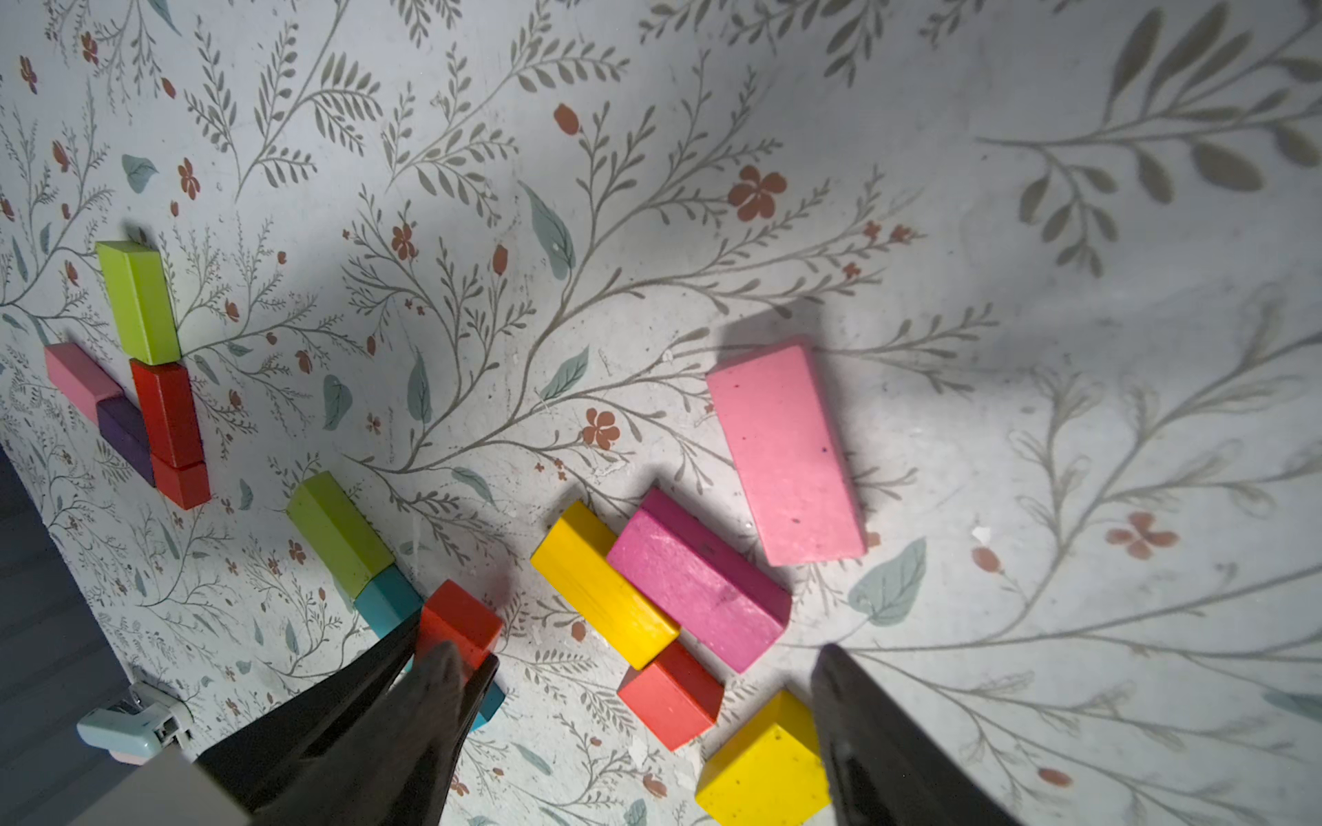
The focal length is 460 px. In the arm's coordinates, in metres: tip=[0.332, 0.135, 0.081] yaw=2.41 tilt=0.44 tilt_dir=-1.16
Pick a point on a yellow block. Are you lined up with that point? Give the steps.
Yellow block: at (571, 563)
Spot straight below the gripper: (729, 502)
Gap right in the image ≈ -0.055 m
Gap up in the image ≈ -0.030 m
Image right, in the arm's axes = (cos(yaw), sin(yaw)) = (cos(2.41), sin(2.41)) = (-0.744, 0.668)
Image up, in the arm's axes = (-sin(yaw), cos(yaw)) = (-0.668, -0.744)
Move = gap right × image right + gap up × image up = -0.055 × (-0.744, 0.668) + (-0.030) × (-0.668, -0.744) = (0.061, -0.014) m
New position = tip + move = (0.332, 0.135) + (0.061, -0.014) = (0.393, 0.121) m
Length of the move = √(0.061² + (-0.014)²) = 0.063 m
Lined up (within 0.02 m)? 0.063 ≥ 0.02, so no
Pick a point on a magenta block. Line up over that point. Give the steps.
Magenta block: at (727, 604)
Spot straight below the gripper: (729, 502)
Gap right in the image ≈ 0.005 m
Gap up in the image ≈ -0.028 m
Image right, in the arm's axes = (cos(yaw), sin(yaw)) = (cos(2.41), sin(2.41)) = (-0.744, 0.668)
Image up, in the arm's axes = (-sin(yaw), cos(yaw)) = (-0.668, -0.744)
Move = gap right × image right + gap up × image up = 0.005 × (-0.744, 0.668) + (-0.028) × (-0.668, -0.744) = (0.015, 0.024) m
New position = tip + move = (0.332, 0.135) + (0.015, 0.024) = (0.347, 0.159) m
Length of the move = √(0.015² + 0.024²) = 0.028 m
Lined up before the move (within 0.02 m)? 0.028 ≥ 0.02, so no
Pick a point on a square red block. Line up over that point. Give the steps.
Square red block: at (672, 692)
Spot straight below the gripper: (729, 502)
Gap right in the image ≈ -0.015 m
Gap up in the image ≈ -0.072 m
Image right, in the arm's axes = (cos(yaw), sin(yaw)) = (cos(2.41), sin(2.41)) = (-0.744, 0.668)
Image up, in the arm's axes = (-sin(yaw), cos(yaw)) = (-0.668, -0.744)
Move = gap right × image right + gap up × image up = -0.015 × (-0.744, 0.668) + (-0.072) × (-0.668, -0.744) = (0.059, 0.044) m
New position = tip + move = (0.332, 0.135) + (0.059, 0.044) = (0.391, 0.179) m
Length of the move = √(0.059² + 0.044²) = 0.074 m
Lined up before the move (within 0.02 m)? 0.074 ≥ 0.02, so no
